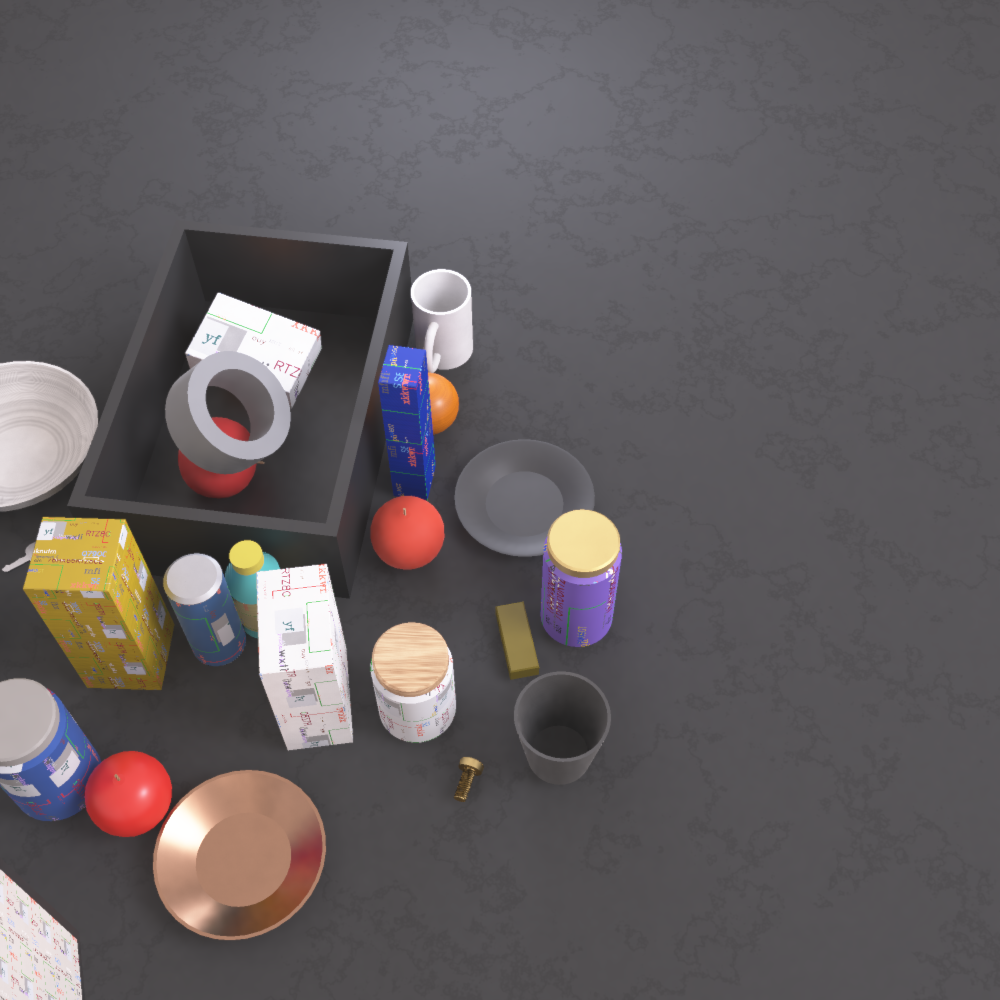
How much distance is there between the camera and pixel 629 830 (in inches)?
45.71

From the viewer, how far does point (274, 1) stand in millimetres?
1821

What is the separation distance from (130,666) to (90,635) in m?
0.065

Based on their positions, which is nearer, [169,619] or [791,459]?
[169,619]

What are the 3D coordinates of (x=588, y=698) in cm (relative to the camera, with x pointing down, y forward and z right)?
(18.0, 115.9, 8.0)

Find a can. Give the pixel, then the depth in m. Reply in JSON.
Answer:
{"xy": [205, 609], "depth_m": 1.156}

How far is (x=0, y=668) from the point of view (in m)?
1.253

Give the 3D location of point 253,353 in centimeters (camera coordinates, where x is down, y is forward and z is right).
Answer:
(-15.3, 133.7, -25.7)

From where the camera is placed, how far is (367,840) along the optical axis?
45.56 inches

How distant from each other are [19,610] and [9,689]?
0.221 metres

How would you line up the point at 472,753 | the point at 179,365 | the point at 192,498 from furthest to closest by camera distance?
the point at 179,365, the point at 192,498, the point at 472,753

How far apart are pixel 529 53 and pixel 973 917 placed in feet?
4.017

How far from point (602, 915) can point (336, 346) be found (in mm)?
700

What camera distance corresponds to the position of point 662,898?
1.127m

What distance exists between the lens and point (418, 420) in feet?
4.058

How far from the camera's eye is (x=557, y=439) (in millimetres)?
1400

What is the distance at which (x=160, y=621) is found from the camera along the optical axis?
1.228 meters

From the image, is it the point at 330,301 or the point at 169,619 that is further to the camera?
the point at 330,301
